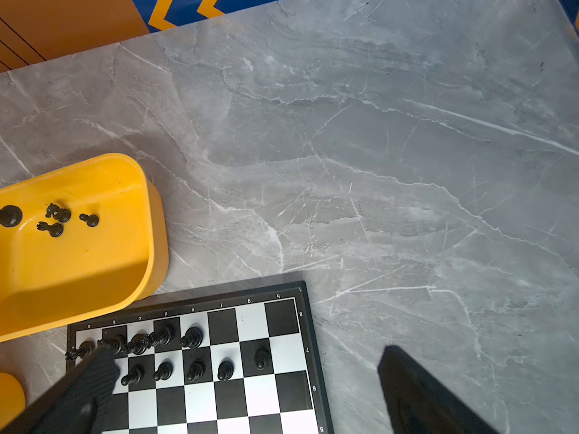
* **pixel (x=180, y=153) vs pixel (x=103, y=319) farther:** Pixel (x=180, y=153).
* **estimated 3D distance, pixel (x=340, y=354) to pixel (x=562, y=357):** 196 mm.
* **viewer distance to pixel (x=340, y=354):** 302 mm.
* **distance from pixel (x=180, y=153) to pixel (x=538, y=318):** 422 mm.
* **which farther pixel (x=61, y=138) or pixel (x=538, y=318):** Pixel (x=61, y=138).
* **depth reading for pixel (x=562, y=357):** 303 mm.
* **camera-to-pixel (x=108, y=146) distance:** 360 mm.
